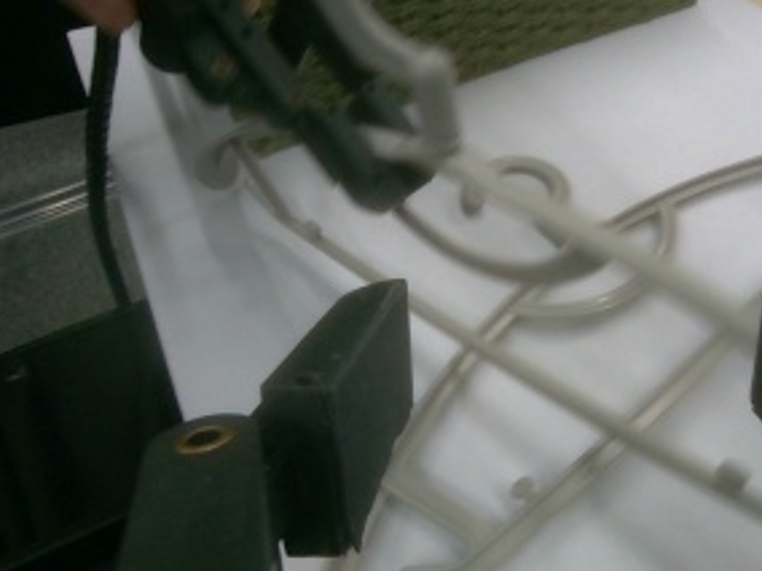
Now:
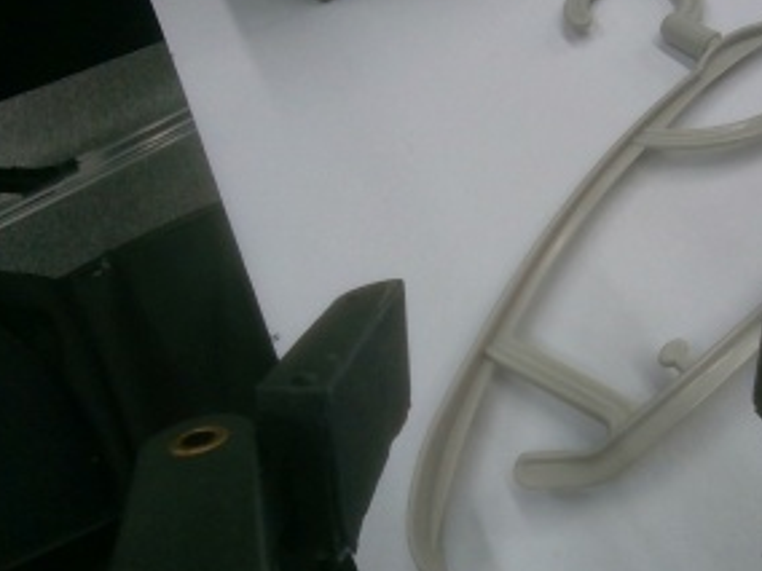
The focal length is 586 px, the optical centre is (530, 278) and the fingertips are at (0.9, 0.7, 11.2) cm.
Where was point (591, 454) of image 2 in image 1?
[457, 567]
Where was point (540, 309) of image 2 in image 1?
[429, 443]
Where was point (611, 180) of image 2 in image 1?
[489, 341]
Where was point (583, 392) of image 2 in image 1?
[453, 517]
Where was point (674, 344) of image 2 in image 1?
[523, 481]
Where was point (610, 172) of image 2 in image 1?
[488, 334]
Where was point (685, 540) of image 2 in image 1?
out of view
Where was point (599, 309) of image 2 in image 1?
[472, 446]
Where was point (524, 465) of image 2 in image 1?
out of view
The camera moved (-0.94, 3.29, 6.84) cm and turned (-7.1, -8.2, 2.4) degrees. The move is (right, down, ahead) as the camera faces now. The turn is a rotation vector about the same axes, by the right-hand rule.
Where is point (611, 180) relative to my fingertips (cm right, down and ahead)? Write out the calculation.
In image 1: (489, 341)
Lens distortion: small
Corrected for the turn = (489, 341) rotated by (7.1, 8.2, -2.4) degrees = (574, 268)
Parallax in y = 268 − 180 = 88 px
Pixels from centre = 268 − 278 = -10 px
Depth = (focal length × move down − pixels from centre × move ahead) ÷ parallax = (586 × 3.29 − (-10) × 6.84) ÷ 88 = (1927.94 − (-68.4)) ÷ 88 = 1996.34 ÷ 88 = 22.7 cm
Right of the camera = (x − centre x) × depth ÷ focal length = (611 − 530) × 22.7 ÷ 586 = 3.1 cm
Down from the camera = (y − centre y) × depth ÷ focal length = (180 − 278) × 22.7 ÷ 586 = -3.8 cm
From the fingertips = (right, down, depth) − fingertips = (3.1, -3.8, 22.7) − (0.9, 0.7, 11.2) = (2.2, -4.5, 11.5) cm
Between the fingers? no
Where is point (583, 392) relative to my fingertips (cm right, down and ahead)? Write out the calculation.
In image 1: (453, 517)
Lens distortion: small
Corrected for the turn = (453, 517) rotated by (7.1, 8.2, -2.4) degrees = (547, 436)
Parallax in y = 436 − 392 = 44 px
Pixels from centre = 436 − 278 = 158 px
Depth = (focal length × move down − pixels from centre × move ahead) ÷ parallax = (586 × 3.29 − 158 × 6.84) ÷ 44 = (1927.94 − 1080.72) ÷ 44 = 847.22 ÷ 44 = 19.3 cm
Right of the camera = (x − centre x) × depth ÷ focal length = (583 − 530) × 19.3 ÷ 586 = 1.7 cm
Down from the camera = (y − centre y) × depth ÷ focal length = (392 − 278) × 19.3 ÷ 586 = 3.8 cm
From the fingertips = (right, down, depth) − fingertips = (1.7, 3.8, 19.3) − (0.9, 0.7, 11.2) = (0.8, 3.1, 8.1) cm
Between the fingers? no
